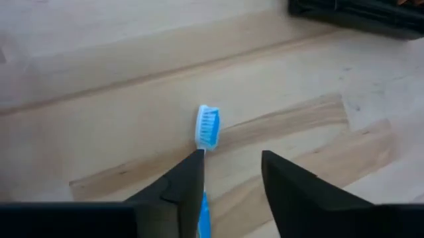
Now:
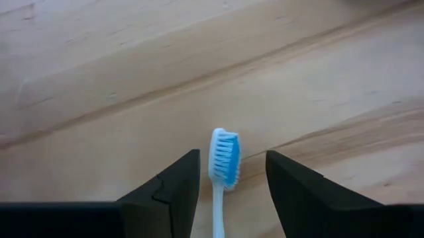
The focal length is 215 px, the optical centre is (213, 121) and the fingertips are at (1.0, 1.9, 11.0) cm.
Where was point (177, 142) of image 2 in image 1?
[168, 114]
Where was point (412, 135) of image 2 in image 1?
[332, 118]
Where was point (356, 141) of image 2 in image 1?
[297, 121]
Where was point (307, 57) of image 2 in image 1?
[265, 60]
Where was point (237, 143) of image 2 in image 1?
[218, 115]
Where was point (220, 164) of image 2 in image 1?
[204, 131]
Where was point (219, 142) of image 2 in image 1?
[204, 114]
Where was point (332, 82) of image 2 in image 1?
[281, 79]
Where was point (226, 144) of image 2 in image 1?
[209, 116]
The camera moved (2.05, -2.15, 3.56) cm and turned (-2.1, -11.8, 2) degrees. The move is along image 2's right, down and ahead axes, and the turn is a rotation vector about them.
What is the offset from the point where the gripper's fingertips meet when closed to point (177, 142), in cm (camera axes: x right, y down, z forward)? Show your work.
In image 1: (168, 114)
Lens distortion: small
Corrected for the turn = (168, 114) rotated by (2.1, 11.8, -2) degrees = (213, 107)
Disparity in x = 213 − 177 = 36 px
Pixels from centre = 213 − 213 = 0 px
Depth = (focal length × move right − pixels from centre × move ahead) ÷ disparity = (215 × 2.05 − 0 × 3.56) ÷ 36 = (440.75 − 0) ÷ 36 = 440.75 ÷ 36 = 12.2 cm
Right of the camera = (x − centre x) × depth ÷ focal length = (177 − 213) × 12.2 ÷ 215 = -2.0 cm
Down from the camera = (y − centre y) × depth ÷ focal length = (142 − 121) × 12.2 ÷ 215 = 1.2 cm
Offset = (right, down, depth) − fingertips = (-2.0, 1.2, 12.2) − (1.0, 1.9, 11.0) = (-3.0, -0.7, 1.2) cm
Between the fingers? maybe
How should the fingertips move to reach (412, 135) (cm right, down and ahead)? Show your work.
In image 1: (332, 118)
Lens distortion: small
Corrected for the turn = (332, 118) rotated by (2.1, 11.8, -2) degrees = (398, 103)
Disparity in y = 103 − 135 = -32 px
Pixels from centre = 103 − 121 = -18 px
Depth = (focal length × move down − pixels from centre × move ahead) ÷ disparity = (215 × (-2.15) − (-18) × 3.56) ÷ (-32) = (-462.25 − (-64.08)) ÷ (-32) = -398.17 ÷ (-32) = 12.4 cm
Right of the camera = (x − centre x) × depth ÷ focal length = (412 − 213) × 12.4 ÷ 215 = 11.5 cm
Down from the camera = (y − centre y) × depth ÷ focal length = (135 − 121) × 12.4 ÷ 215 = 0.8 cm
Offset = (right, down, depth) − fingertips = (11.5, 0.8, 12.4) − (1.0, 1.9, 11.0) = (10.5, -1.1, 1.4) cm
Between the fingers? no
